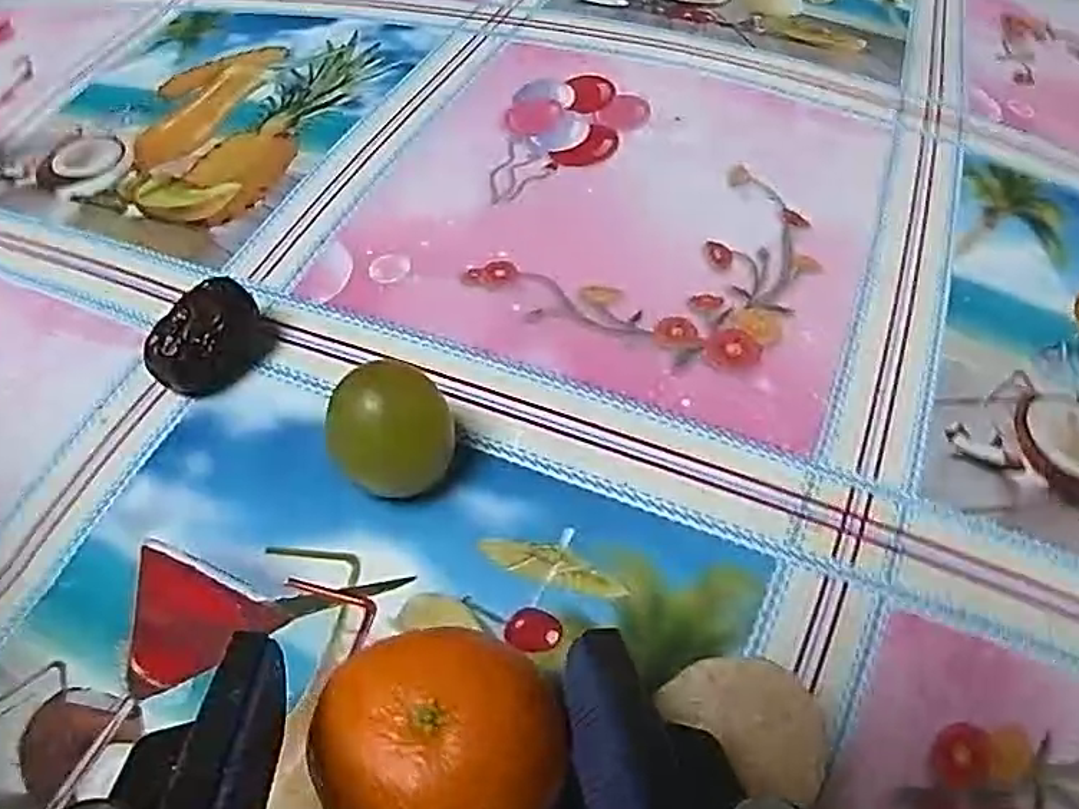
The distance from the camera to the orange is 10.3cm.
The physical width of the dark fruit comes out to 2.8cm.
Straight-line distance, the dark fruit at x=205, y=334 to the orange at x=434, y=750: 11.0cm.
